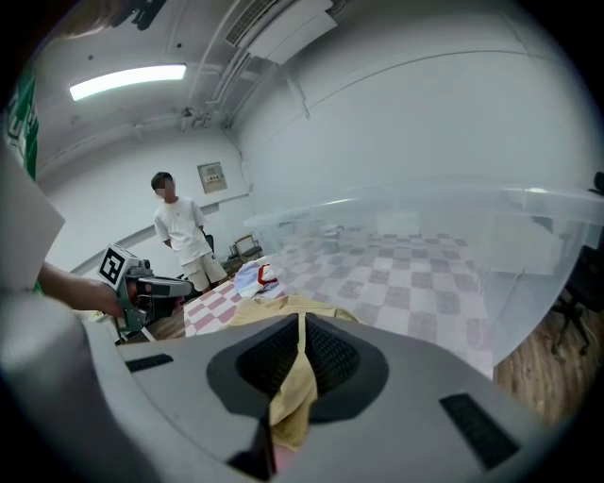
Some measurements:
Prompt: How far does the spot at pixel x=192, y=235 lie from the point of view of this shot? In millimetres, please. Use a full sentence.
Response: Relative to the camera, the spot at pixel x=192, y=235 sits at a depth of 1174 millimetres.

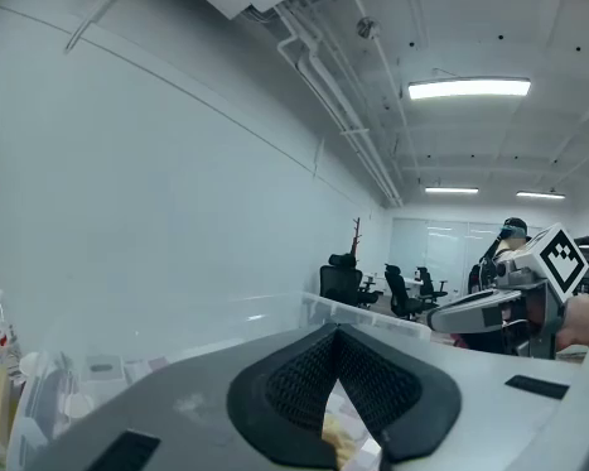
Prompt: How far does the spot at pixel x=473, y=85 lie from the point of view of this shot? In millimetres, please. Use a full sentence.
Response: Relative to the camera, the spot at pixel x=473, y=85 sits at a depth of 927 millimetres.

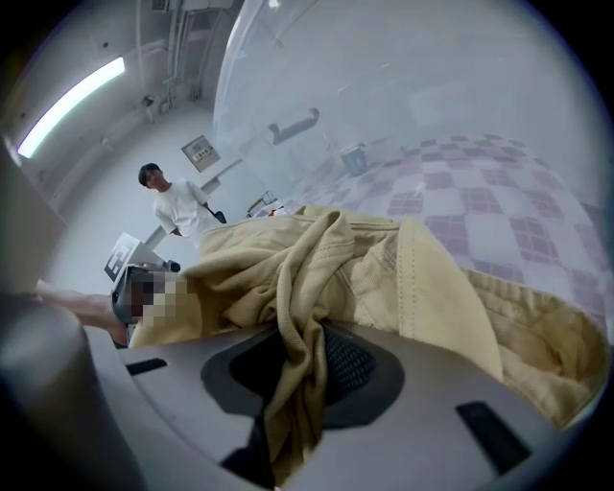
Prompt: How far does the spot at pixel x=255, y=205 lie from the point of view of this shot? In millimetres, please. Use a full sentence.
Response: Relative to the camera, the spot at pixel x=255, y=205 sits at a depth of 2423 millimetres.

